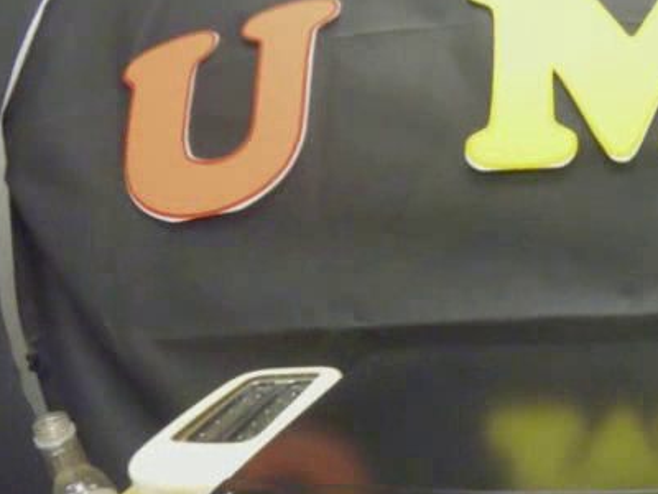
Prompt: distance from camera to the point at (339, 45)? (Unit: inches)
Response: About 24 in.

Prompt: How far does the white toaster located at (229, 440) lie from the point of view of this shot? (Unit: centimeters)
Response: About 35 cm.

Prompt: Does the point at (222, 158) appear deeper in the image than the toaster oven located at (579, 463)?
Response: Yes.

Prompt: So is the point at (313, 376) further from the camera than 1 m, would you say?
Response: No.

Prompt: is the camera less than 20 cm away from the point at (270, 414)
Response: No.

